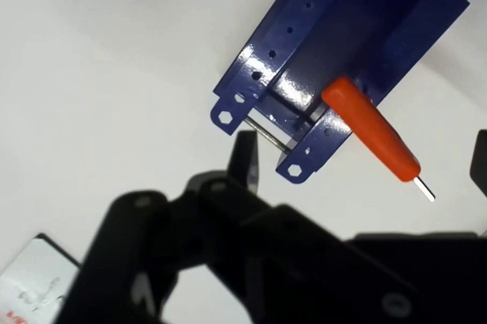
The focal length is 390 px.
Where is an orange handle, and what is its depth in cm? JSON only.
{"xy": [345, 99], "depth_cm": 26.1}
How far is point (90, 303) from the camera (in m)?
0.074
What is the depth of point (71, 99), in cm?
45.6
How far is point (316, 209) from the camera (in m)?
0.439
